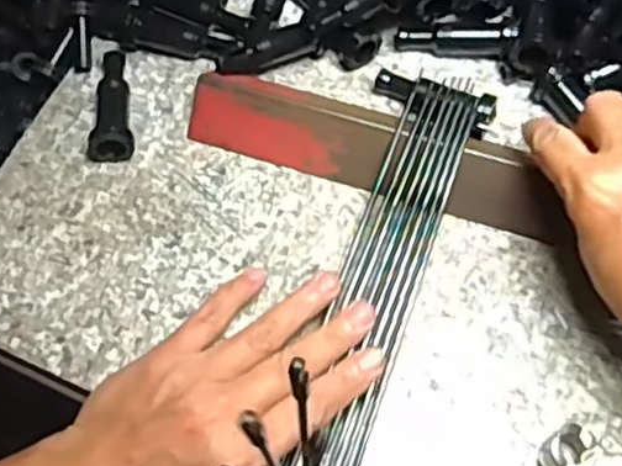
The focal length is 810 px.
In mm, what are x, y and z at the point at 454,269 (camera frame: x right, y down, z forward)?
(72, 18, 414)

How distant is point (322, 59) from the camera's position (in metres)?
0.467

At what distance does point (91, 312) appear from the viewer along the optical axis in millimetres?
401

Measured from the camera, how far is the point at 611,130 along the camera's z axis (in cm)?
35.0

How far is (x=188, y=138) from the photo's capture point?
0.444 meters

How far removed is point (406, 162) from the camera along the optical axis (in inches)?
16.16

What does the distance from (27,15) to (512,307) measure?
32.3 centimetres

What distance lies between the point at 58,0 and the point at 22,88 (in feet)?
0.182

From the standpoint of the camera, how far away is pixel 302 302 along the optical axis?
1.241 ft

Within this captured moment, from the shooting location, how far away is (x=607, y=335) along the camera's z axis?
15.75 inches

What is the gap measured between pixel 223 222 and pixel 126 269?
0.056 meters

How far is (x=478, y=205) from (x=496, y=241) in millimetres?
22

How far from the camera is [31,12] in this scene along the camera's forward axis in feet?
1.538

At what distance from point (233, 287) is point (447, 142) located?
131 mm

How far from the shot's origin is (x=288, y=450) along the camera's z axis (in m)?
0.355

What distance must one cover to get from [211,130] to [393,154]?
9.9 cm

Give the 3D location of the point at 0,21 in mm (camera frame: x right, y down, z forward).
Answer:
(-187, -128, 472)

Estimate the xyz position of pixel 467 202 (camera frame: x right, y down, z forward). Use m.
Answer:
(0.082, -0.017, 0.433)
